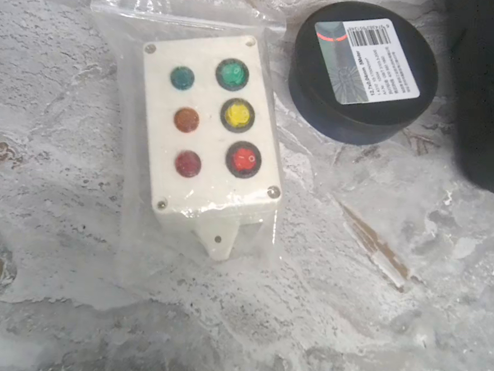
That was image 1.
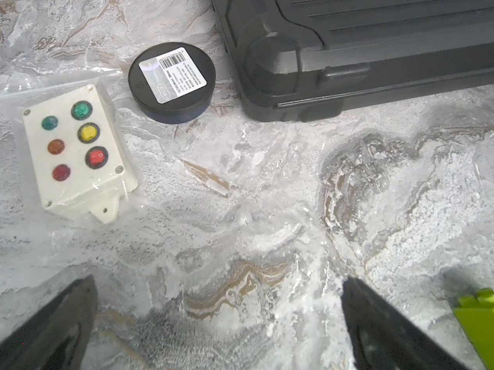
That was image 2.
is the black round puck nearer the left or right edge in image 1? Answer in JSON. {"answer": "right"}
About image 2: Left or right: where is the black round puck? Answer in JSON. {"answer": "left"}
